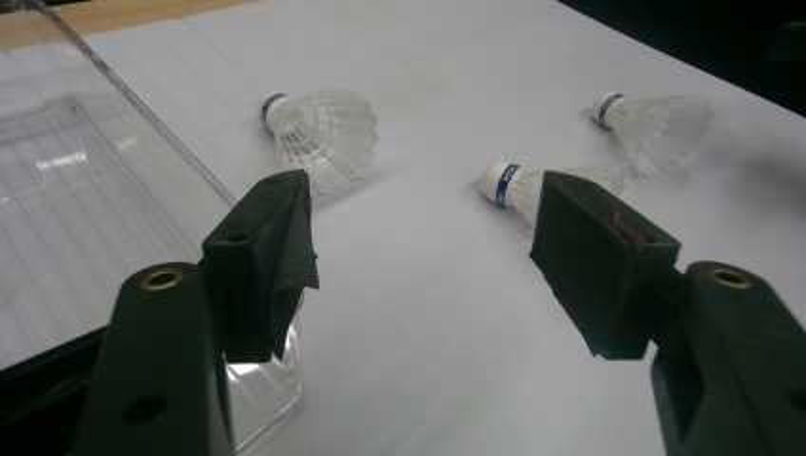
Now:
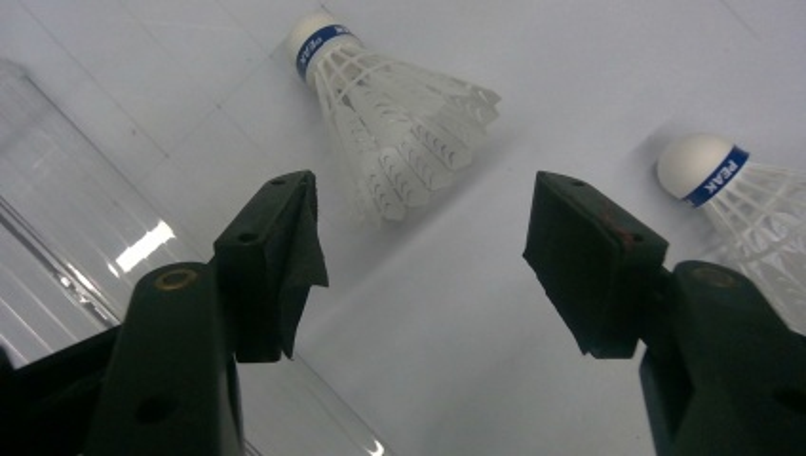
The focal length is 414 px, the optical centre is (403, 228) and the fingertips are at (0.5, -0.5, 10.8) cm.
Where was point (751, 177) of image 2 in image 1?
[523, 176]
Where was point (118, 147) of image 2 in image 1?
[122, 146]
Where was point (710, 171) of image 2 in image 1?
[500, 175]
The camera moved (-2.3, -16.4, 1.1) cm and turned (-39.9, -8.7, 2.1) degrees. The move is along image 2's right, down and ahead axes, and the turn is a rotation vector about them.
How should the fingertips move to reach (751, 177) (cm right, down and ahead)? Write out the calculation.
In image 1: (523, 176)
Lens distortion: small
With the camera's turn undone = (523, 176) rotated by (39.9, 8.7, -2.1) degrees = (667, -251)
Shift in y = -251 − 177 = -428 px
Pixels from centre = -251 − 228 = -479 px
Depth = (focal length × move down − pixels from centre × move ahead) / shift = (414 × (-16.4) − (-479) × 1.1) / (-428) = (-6789.6 − (-526.9)) / (-428) = -6262.7 / (-428) = 14.6 cm
Right of the camera = (x − centre x) × depth / focal length = (751 − 403) × 14.6 / 414 = 12.3 cm
Down from the camera = (y − centre y) × depth / focal length = (177 − 228) × 14.6 / 414 = -1.8 cm
Offset = (right, down, depth) − fingertips = (12.3, -1.8, 14.6) − (0.5, -0.5, 10.8) = (11.8, -1.3, 3.8) cm
Between the fingers? no
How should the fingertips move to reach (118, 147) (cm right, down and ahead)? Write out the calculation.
In image 1: (122, 146)
Lens distortion: small
With the camera's turn undone = (122, 146) rotated by (39.9, 8.7, -2.1) degrees = (87, -226)
Shift in y = -226 − 147 = -373 px
Pixels from centre = -226 − 228 = -454 px
Depth = (focal length × move down − pixels from centre × move ahead) / shift = (414 × (-16.4) − (-454) × 1.1) / (-373) = (-6789.6 − (-499.4)) / (-373) = -6290.2 / (-373) = 16.9 cm
Right of the camera ≈ -11.8 cm
Down from the camera ≈ -3.4 cm
Offset = (right, down, depth) − fingertips = (-11.8, -3.4, 16.9) − (0.5, -0.5, 10.8) = (-12.3, -2.9, 6.1) cm
Between the fingers? no
